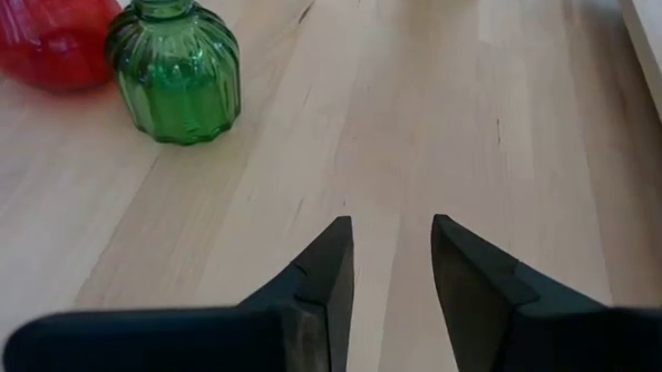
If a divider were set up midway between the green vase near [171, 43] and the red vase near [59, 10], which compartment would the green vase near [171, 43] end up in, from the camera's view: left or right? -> right
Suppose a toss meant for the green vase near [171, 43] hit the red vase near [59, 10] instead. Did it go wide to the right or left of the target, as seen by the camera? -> left
